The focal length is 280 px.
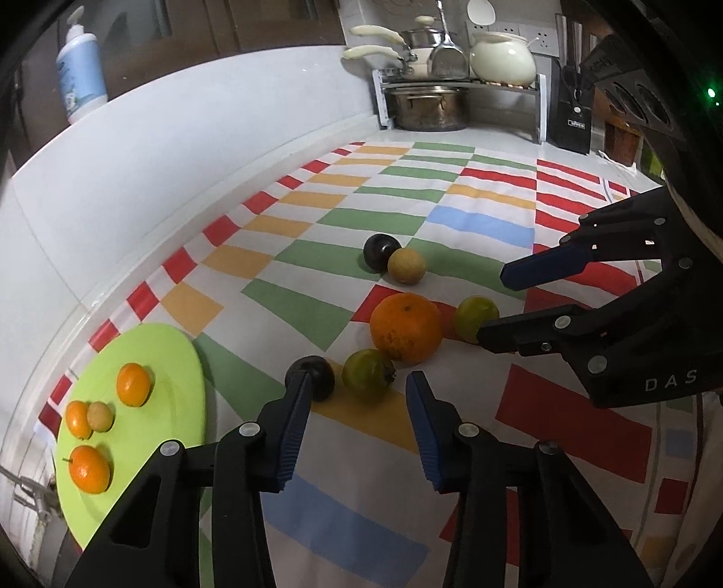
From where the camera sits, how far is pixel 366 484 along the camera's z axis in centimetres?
11.7

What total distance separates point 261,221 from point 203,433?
0.276m

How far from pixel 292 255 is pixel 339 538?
0.771ft

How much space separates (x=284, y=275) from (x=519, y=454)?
0.224 metres

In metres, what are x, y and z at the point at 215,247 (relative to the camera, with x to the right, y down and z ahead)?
(-0.181, -0.076, 0.314)

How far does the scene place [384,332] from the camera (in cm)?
14.4

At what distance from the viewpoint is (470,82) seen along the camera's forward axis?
0.422 meters

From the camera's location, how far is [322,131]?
466 mm

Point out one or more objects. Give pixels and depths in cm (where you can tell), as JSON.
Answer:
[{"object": "lime-green plate", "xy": [180, 362], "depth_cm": 17.2}, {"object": "green fruit", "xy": [367, 375], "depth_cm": 13.6}, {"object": "dark plum", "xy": [316, 376]}, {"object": "big orange", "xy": [405, 327], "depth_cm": 14.0}, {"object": "tan fruit", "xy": [406, 266], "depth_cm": 19.2}]

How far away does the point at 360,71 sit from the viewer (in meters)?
0.488

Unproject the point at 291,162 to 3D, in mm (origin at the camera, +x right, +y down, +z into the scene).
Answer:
(-113, -245, 416)

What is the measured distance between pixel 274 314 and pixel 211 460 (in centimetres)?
15.2

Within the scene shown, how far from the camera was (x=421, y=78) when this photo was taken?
46.1 cm

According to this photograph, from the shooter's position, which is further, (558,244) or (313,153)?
(313,153)

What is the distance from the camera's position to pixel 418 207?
11.19 inches

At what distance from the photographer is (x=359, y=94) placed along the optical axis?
1.698ft

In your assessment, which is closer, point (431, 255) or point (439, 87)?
point (431, 255)

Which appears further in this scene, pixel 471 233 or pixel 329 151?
pixel 329 151
